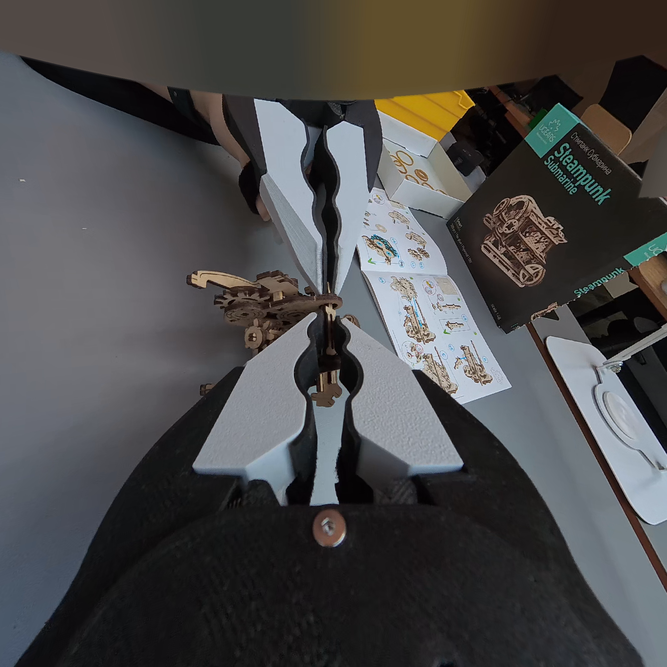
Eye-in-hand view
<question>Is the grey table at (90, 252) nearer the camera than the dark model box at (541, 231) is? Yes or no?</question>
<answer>Yes</answer>
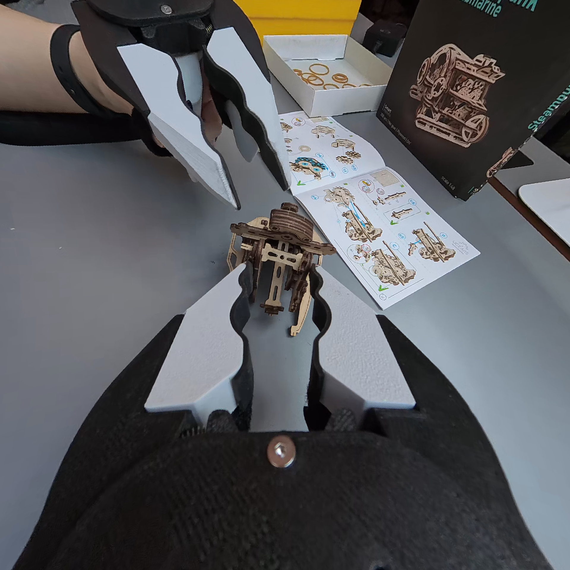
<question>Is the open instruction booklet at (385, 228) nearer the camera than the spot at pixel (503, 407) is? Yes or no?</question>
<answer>No</answer>
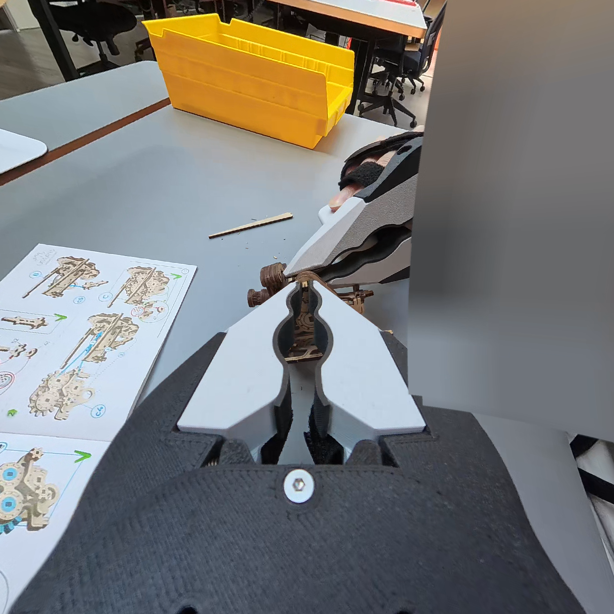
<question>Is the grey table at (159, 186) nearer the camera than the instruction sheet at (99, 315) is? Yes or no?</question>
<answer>No</answer>
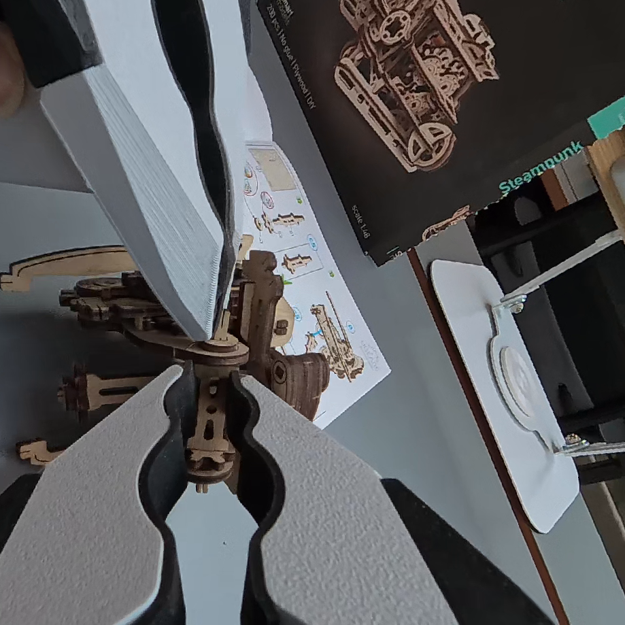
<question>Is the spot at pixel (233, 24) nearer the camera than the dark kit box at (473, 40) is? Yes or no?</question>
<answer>Yes</answer>
